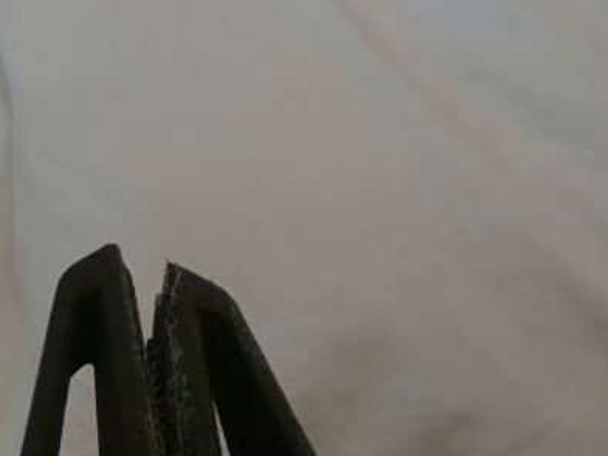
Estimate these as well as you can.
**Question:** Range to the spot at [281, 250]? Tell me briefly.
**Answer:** Estimated at 32.8 cm.

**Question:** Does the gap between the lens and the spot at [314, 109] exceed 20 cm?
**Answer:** Yep

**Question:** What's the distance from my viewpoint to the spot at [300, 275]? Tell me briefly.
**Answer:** Somewhere near 32.7 cm.

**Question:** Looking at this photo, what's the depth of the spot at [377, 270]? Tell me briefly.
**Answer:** Depth: 33.3 cm.

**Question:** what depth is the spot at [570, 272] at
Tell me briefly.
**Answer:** Estimated at 35.2 cm.

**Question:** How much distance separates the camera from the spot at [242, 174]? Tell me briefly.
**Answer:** 33.6 cm.

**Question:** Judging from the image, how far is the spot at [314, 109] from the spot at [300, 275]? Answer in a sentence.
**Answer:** It's about 6.0 cm.

